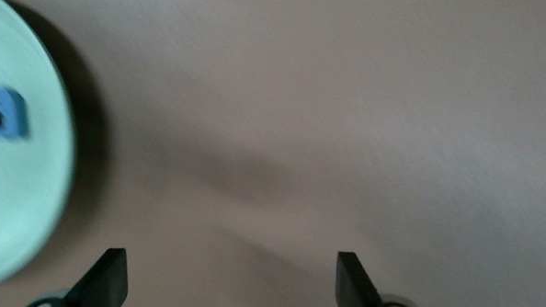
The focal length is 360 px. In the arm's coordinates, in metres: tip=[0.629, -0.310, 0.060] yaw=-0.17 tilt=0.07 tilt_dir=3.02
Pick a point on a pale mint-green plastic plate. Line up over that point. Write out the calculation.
Pale mint-green plastic plate: at (14, 181)
Where the gripper would land: (245, 221)
Offset right in the picture: about -0.154 m
Offset up in the picture: about 0.027 m
Picture right, in the arm's axes = (cos(yaw), sin(yaw)) = (cos(-0.17), sin(-0.17)) = (0.986, -0.169)
Picture up, in the arm's axes = (-sin(yaw), cos(yaw)) = (0.169, 0.986)
Move = offset right * picture right + offset up * picture up = -0.154 * (0.986, -0.169) + 0.027 * (0.169, 0.986) = (-0.147, 0.053) m
Goal = tip + move = (0.629, -0.310) + (-0.147, 0.053) = (0.482, -0.257) m
Length of the move = sqrt((-0.147)^2 + 0.053^2) = 0.156 m
Lined up to begin with (within 0.02 m)? 0.156 >= 0.02, so no
